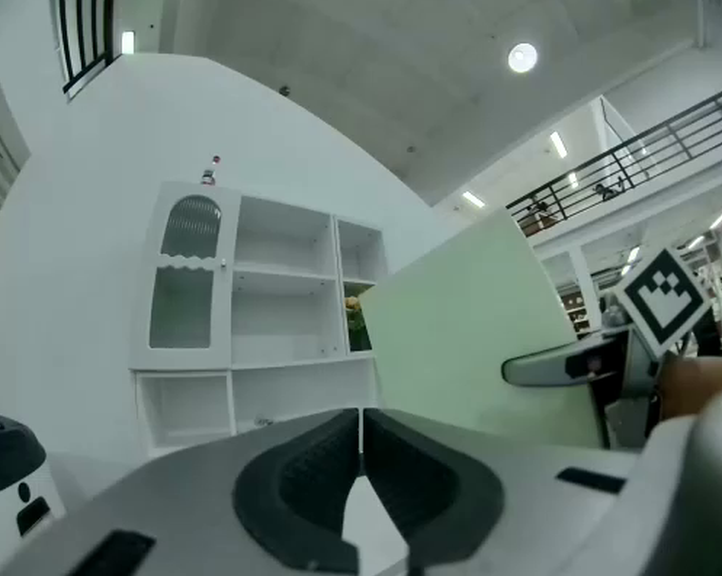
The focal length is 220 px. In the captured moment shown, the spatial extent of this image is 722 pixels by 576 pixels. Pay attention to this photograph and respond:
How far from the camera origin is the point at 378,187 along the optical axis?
167.6 cm

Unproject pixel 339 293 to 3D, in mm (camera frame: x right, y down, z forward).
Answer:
(-86, 23, 863)

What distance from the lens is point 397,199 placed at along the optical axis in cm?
176.6

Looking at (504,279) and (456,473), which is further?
(504,279)

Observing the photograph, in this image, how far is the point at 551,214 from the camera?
372.8 cm

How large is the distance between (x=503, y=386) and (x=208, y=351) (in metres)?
0.687

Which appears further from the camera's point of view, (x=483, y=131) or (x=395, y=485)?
(x=483, y=131)

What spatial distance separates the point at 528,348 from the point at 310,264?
3.380 ft

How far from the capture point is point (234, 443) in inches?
2.37

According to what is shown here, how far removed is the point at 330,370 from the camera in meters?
0.985

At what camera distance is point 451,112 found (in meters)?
3.665

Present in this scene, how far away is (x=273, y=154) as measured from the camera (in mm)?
1212

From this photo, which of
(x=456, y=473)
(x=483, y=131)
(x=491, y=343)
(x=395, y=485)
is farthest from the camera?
(x=483, y=131)

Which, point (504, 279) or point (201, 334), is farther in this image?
point (201, 334)

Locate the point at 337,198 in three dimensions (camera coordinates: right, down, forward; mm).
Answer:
(-150, -592, 1377)

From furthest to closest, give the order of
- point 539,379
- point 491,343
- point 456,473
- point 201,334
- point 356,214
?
point 356,214 > point 201,334 > point 491,343 > point 539,379 > point 456,473

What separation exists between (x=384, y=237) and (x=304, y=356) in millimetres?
707

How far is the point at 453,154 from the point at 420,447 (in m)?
5.587

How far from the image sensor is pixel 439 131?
401.0cm

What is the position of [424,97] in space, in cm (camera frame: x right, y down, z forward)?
(127.5, -379.0, 351.4)

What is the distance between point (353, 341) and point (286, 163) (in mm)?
1155

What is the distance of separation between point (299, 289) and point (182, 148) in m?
1.059

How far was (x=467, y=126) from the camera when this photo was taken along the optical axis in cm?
380.1
